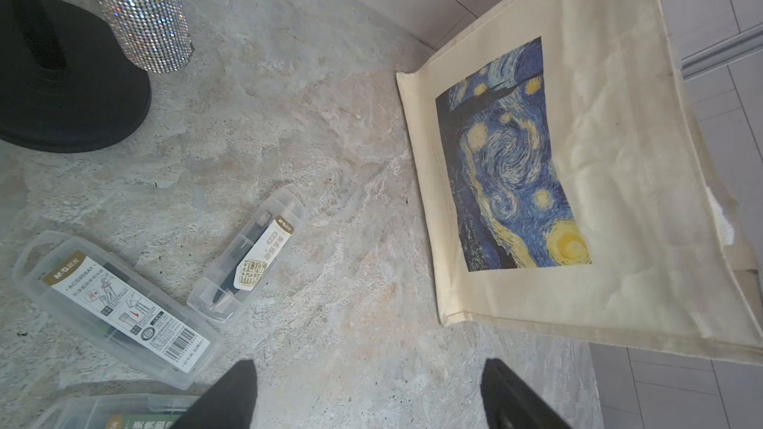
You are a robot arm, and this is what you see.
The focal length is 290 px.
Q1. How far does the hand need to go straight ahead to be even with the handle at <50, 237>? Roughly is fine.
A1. Approx. 11cm

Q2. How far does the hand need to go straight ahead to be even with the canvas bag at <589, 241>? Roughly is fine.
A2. Approx. 16cm

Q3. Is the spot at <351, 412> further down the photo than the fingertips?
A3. Yep

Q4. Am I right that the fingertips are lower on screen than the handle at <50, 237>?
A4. Yep

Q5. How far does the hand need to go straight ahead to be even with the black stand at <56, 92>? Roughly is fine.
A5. Approx. 16cm

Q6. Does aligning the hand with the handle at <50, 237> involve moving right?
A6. Nope

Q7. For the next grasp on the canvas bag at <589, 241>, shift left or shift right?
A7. Right

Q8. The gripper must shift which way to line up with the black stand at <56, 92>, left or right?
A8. Left

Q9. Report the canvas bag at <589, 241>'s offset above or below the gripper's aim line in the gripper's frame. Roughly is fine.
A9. Down by 6cm

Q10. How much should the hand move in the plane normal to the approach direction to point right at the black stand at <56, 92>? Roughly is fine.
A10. Left by 23cm, up by 6cm

